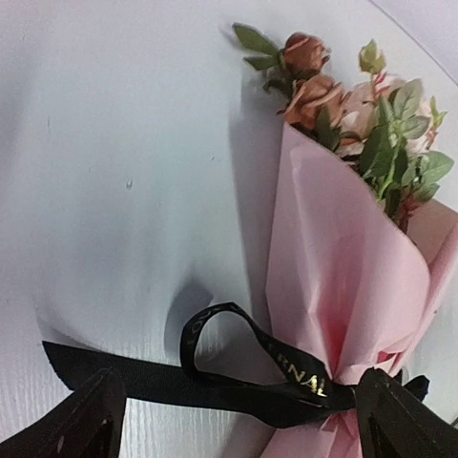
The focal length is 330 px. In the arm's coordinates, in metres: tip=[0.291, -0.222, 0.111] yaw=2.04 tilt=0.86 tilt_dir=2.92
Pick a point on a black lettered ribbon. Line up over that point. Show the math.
Black lettered ribbon: pixel (308, 396)
Spot straight below the gripper: (139, 336)
Gap right in the image ≈ 0.083 m
Gap up in the image ≈ -0.037 m
Image right, in the arm's axes = (cos(yaw), sin(yaw)) = (cos(2.04), sin(2.04)) = (-0.452, 0.892)
Image up, in the arm's axes = (-sin(yaw), cos(yaw)) = (-0.892, -0.452)
Move = gap right × image right + gap up × image up = 0.083 × (-0.452, 0.892) + (-0.037) × (-0.892, -0.452) = (-0.005, 0.091) m
New position = tip + move = (0.291, -0.222) + (-0.005, 0.091) = (0.286, -0.131) m
Distance to move = √((-0.005)² + 0.091²) = 0.091 m
Already lined up (within 0.02 m)? 0.091 ≥ 0.02, so no
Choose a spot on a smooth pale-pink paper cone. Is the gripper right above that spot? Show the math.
Smooth pale-pink paper cone: pixel (353, 290)
Spot straight below the gripper: (139, 336)
Gap right in the image ≈ 0.091 m
Gap up in the image ≈ 0.028 m
Image right, in the arm's axes = (cos(yaw), sin(yaw)) = (cos(2.04), sin(2.04)) = (-0.452, 0.892)
Image up, in the arm's axes = (-sin(yaw), cos(yaw)) = (-0.892, -0.452)
Move = gap right × image right + gap up × image up = 0.091 × (-0.452, 0.892) + 0.028 × (-0.892, -0.452) = (-0.066, 0.069) m
New position = tip + move = (0.291, -0.222) + (-0.066, 0.069) = (0.225, -0.153) m
Distance to move = √((-0.066)² + 0.069²) = 0.095 m
Lined up (within 0.02 m)? 0.095 ≥ 0.02, so no
